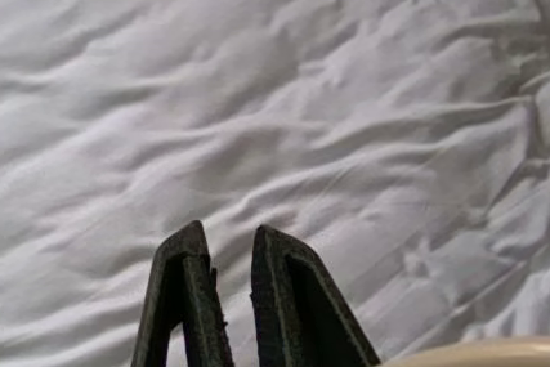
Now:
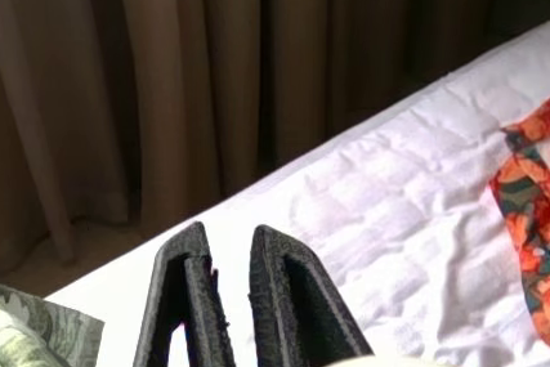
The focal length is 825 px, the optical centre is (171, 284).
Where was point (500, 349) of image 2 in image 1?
out of view
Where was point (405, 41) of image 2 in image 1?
out of view
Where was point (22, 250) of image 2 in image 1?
out of view
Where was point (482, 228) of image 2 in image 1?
out of view
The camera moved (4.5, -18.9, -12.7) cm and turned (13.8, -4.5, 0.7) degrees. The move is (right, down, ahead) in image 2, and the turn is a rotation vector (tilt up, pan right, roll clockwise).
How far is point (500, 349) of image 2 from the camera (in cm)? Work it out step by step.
Same point in image 1: out of view, so can't triangulate
Depth ≈ 89.3 cm
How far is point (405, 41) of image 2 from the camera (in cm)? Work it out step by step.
Same point in image 1: out of view, so can't triangulate
Depth ≈ 206.8 cm
